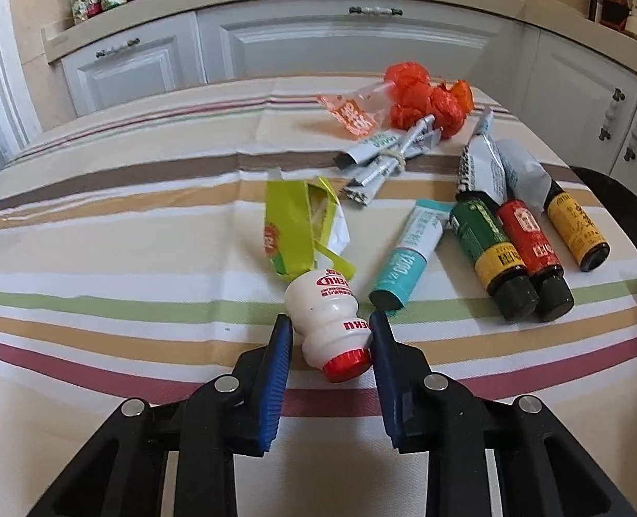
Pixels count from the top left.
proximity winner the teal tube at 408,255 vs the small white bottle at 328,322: The small white bottle.
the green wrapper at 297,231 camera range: 0.141 metres.
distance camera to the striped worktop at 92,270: 0.159 metres.
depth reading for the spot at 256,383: 0.079 metres.
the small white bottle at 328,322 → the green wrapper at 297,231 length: 0.050 metres.
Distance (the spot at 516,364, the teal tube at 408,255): 0.073 metres.
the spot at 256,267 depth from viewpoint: 0.158 metres.
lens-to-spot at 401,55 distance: 0.615 metres.
